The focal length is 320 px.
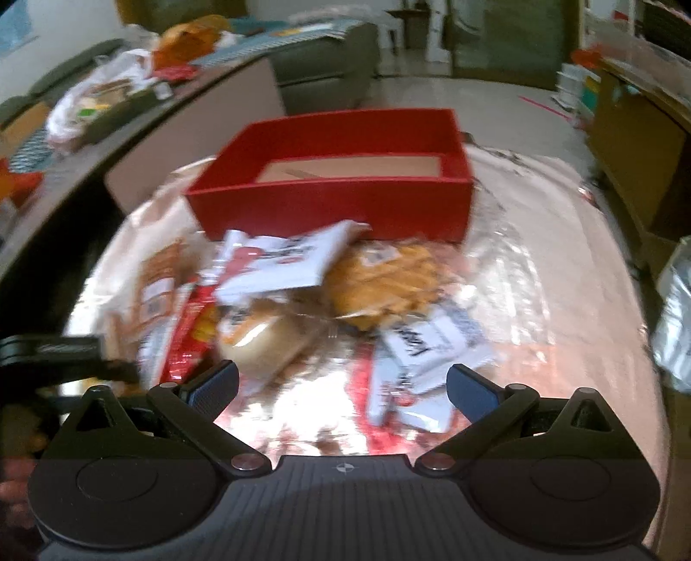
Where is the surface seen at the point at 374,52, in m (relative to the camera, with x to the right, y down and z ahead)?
(0.124, -1.014, 1.083)

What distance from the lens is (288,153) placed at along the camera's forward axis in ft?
1.429

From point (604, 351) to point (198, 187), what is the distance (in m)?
0.425

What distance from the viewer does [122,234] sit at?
36.9 cm

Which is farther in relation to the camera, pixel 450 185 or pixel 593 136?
pixel 593 136

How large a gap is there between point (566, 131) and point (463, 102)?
48.3 cm

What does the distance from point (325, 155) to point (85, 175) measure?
0.348m

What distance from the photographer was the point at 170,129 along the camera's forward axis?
0.444 metres

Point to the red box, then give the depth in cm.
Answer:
(333, 203), 27.8 cm

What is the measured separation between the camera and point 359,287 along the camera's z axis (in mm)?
225

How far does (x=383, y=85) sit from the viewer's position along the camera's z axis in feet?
4.777

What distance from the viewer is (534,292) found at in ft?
0.797

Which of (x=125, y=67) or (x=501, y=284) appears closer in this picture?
(x=501, y=284)

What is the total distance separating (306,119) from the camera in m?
0.390

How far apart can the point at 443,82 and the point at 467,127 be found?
0.663 meters

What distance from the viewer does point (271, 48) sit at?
2.369 ft

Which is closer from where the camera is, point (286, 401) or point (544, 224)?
point (286, 401)

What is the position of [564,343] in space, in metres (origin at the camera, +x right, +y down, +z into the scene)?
(0.174, 0.041, 0.210)
